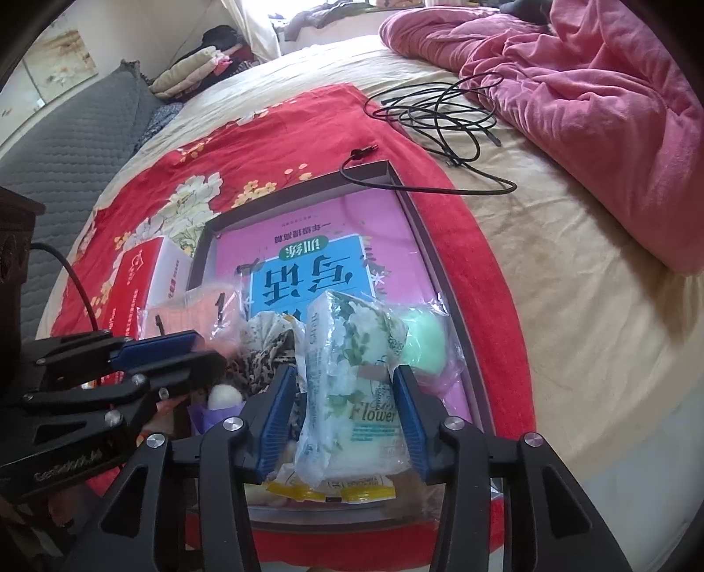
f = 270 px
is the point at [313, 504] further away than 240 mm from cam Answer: no
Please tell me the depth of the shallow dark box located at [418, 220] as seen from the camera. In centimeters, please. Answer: The shallow dark box located at [418, 220] sits about 21.3 cm away.
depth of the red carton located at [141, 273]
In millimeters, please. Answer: The red carton located at [141, 273] sits about 195 mm away.
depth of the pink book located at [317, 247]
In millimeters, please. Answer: I'd estimate 257 mm.
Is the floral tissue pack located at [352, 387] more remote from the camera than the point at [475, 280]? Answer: no
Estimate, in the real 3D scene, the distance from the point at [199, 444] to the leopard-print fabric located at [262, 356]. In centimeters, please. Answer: That's roughly 9.7 cm.
